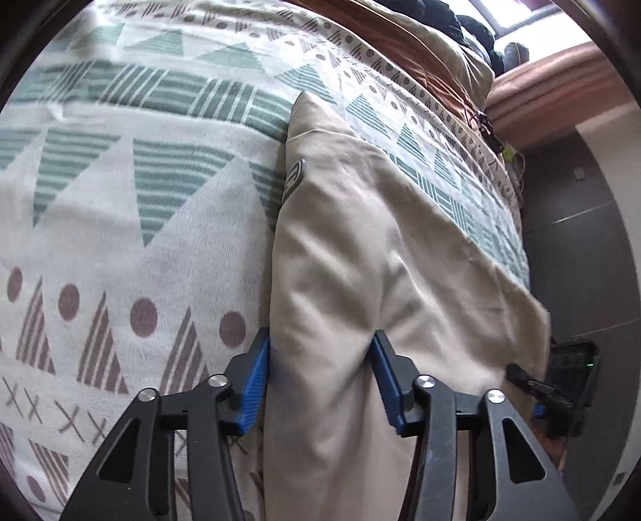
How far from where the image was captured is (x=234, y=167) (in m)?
0.114

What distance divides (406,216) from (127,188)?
7.00 inches

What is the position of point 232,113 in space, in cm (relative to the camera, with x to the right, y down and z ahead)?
(-5.1, -9.6, 12.0)

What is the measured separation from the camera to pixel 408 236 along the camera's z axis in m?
0.176

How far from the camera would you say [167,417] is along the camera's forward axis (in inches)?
2.41

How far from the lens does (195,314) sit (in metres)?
0.090

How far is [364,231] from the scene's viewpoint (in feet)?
0.440

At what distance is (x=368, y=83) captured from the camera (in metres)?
0.247

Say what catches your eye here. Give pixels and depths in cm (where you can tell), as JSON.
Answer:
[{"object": "wooden headboard", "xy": [553, 84]}, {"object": "small round dark emblem", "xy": [295, 176], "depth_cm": 12.8}, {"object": "large beige garment", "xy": [361, 257], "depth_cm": 12.9}, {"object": "patterned bedsheet", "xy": [120, 225], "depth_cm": 8.0}]

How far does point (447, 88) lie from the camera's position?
0.460 metres

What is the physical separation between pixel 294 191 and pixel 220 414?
0.364 feet

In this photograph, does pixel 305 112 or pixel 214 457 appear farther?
pixel 305 112

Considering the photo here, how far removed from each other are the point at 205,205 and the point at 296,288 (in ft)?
0.189

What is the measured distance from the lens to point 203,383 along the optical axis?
2.97 inches

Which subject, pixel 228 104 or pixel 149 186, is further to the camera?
pixel 228 104

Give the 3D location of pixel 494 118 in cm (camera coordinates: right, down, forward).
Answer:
(100.9, -88.4, 93.6)

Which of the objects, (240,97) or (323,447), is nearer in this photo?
(323,447)

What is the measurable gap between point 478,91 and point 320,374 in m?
1.079
